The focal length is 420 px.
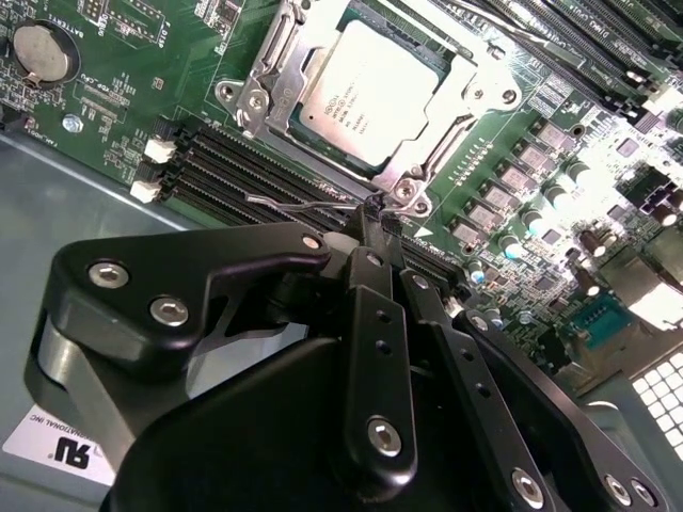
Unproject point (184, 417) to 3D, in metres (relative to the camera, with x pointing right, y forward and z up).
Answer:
(-0.023, 0.061, -0.024)

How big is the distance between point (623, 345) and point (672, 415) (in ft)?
0.123

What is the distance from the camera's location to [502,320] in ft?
0.720

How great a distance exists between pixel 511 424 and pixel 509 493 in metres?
0.017

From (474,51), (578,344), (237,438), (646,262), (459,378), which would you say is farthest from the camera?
(578,344)

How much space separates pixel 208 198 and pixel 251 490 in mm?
153

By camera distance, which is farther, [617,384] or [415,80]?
[617,384]

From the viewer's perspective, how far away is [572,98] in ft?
0.524

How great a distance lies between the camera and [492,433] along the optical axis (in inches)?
2.89

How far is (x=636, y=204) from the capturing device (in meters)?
0.171

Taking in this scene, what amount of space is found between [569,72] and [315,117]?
0.095 m

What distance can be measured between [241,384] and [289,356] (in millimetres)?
13

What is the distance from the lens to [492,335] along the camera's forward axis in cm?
11.4

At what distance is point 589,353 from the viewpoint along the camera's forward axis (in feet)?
0.687

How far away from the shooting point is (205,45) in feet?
0.517

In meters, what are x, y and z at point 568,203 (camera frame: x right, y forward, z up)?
(0.094, 0.173, 0.021)

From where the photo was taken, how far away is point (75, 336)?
68 millimetres

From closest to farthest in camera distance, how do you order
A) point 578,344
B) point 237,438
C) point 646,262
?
point 237,438, point 646,262, point 578,344

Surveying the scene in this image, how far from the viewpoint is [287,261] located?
10.1 cm

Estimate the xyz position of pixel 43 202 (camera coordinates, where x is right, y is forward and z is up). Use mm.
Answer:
(-117, 164, 20)

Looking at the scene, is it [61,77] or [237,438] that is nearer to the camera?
[237,438]
